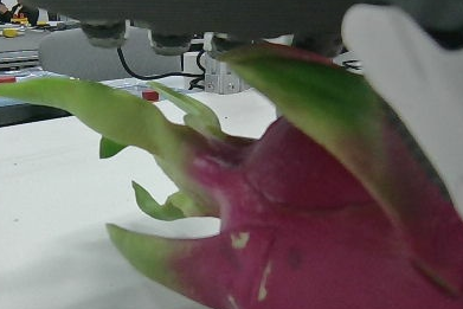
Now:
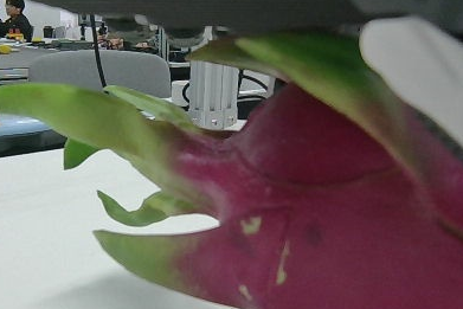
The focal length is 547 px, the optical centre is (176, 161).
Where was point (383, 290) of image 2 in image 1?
moved
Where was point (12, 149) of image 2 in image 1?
[33, 117]
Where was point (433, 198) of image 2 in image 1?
moved
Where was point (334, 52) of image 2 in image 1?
moved
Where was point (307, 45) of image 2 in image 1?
moved
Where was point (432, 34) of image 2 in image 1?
moved
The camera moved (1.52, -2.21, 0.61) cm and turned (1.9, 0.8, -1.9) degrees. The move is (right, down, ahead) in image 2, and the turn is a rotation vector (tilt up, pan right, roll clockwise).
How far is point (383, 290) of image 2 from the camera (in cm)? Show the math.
Match in image 1: it moved, so can't triangulate
Depth by eye ≈ 11.6 cm
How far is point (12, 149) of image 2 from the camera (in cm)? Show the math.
Match in image 1: (33, 117)
Lens distortion: small
Without the rotation = (33, 117) rotated by (-1.9, -0.8, 1.9) degrees = (26, 130)
Parallax in y = 130 - 149 = -19 px
Pixels from centre = 130 - 161 = -31 px
Depth = (focal length × move down - pixels from centre × move ahead) / parallax = (547 × (-2.21) - (-31) × 0.61) / (-19) = (-1208.87 - (-18.91)) / (-19) = -1189.96 / (-19) = 62.6 cm
